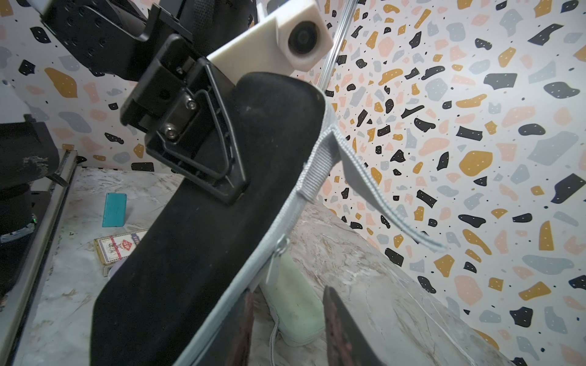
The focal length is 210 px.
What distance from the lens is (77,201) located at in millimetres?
384

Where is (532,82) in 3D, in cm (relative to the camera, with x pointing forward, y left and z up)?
(45.0, -53.6, 20.2)

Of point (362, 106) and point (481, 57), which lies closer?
point (481, 57)

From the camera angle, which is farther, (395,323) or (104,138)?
(104,138)

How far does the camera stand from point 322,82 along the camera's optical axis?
853 mm

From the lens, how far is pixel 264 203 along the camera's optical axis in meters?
0.09

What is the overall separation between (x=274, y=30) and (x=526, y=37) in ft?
2.19

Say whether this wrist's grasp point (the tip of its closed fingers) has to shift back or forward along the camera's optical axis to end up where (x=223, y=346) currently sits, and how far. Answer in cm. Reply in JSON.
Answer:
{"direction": "back", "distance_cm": 3.2}

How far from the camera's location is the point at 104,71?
18.0 centimetres

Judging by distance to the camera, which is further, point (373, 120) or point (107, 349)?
point (373, 120)

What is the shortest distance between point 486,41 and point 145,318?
792mm

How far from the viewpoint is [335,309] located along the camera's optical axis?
78 mm

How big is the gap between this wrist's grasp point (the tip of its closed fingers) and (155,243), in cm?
8.1

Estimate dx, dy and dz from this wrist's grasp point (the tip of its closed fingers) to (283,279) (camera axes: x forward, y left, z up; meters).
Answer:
(0.247, 0.009, -0.101)

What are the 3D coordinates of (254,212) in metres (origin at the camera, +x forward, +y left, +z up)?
(0.090, 0.015, -0.012)

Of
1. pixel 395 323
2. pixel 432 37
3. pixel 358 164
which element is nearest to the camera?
pixel 358 164

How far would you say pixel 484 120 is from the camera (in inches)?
19.82

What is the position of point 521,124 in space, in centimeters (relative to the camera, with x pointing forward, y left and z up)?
(45.8, -52.1, 11.8)

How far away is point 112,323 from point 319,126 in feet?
0.46

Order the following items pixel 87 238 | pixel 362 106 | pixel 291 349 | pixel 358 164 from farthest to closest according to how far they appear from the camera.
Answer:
pixel 362 106
pixel 87 238
pixel 291 349
pixel 358 164

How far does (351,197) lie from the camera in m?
0.76

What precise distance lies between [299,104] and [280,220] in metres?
0.05

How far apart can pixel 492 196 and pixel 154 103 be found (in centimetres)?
67.6

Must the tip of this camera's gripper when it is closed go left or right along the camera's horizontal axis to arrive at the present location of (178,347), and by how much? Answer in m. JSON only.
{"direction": "left", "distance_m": 0.047}

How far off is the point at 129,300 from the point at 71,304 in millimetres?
237

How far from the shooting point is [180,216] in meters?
0.12

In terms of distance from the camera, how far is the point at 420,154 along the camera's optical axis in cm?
60.1
